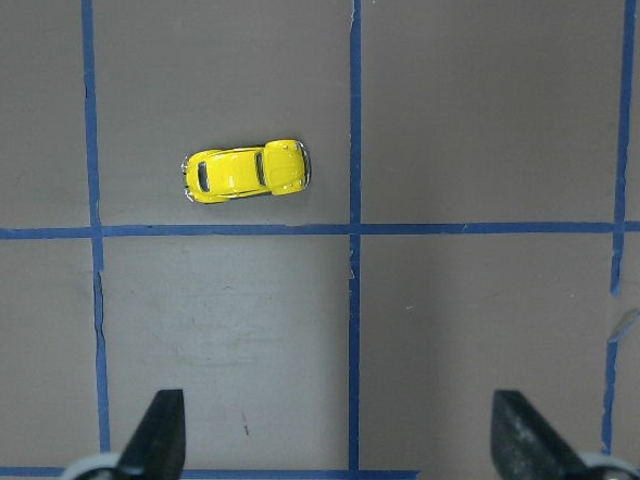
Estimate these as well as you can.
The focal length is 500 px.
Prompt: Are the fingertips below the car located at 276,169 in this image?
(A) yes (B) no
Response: A

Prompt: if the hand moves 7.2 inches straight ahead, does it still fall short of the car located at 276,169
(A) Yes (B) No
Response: A

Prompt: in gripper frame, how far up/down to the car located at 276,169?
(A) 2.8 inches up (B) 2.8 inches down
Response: A

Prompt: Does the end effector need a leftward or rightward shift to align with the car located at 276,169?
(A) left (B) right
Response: A

